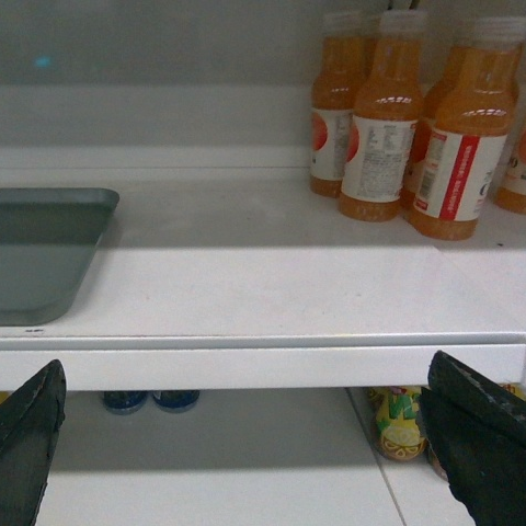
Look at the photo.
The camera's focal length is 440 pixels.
Along the gripper's pointing direction, the shelf lip at (206, 367) lies ahead of the fingertips by 5.9 in.
The horizontal offset in the image from the tool tip to the shelf lip at (206, 367) is 0.3 in to the left.
